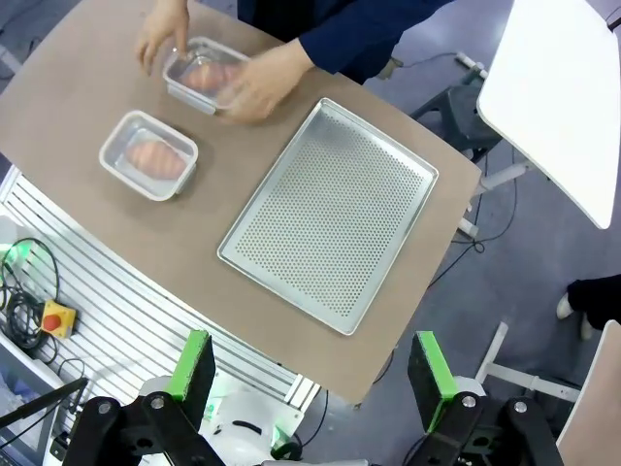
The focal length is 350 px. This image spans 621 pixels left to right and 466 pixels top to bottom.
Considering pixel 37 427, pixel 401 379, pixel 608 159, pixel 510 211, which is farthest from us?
pixel 510 211

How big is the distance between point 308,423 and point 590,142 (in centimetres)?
162.0

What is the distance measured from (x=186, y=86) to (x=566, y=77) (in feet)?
3.841

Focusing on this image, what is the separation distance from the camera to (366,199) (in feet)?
2.338

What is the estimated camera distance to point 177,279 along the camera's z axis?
2.113 ft

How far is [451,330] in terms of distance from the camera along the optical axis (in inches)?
64.59

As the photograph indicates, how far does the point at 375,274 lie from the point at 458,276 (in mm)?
1168

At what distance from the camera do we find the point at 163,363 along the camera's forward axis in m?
0.747

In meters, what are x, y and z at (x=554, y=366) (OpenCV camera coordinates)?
(1.498, 0.780, 1.693)

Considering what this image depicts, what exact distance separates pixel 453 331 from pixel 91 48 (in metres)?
1.866

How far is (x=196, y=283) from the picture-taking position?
0.648m

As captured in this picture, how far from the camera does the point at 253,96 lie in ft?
1.946

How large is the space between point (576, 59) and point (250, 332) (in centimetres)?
140.7

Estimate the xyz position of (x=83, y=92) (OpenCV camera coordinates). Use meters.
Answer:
(-0.539, -0.349, 0.659)

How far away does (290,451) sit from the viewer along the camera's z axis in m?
0.719

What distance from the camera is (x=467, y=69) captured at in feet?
6.122

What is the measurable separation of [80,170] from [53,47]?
1.380ft

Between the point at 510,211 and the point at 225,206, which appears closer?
the point at 225,206

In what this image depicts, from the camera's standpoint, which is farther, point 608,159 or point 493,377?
point 493,377

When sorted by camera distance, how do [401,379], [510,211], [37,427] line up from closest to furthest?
[37,427], [401,379], [510,211]

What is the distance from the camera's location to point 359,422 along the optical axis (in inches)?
60.20

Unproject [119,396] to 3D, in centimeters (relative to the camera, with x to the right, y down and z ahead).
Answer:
(-47.4, 38.8, 71.9)

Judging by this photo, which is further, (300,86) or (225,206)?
(300,86)
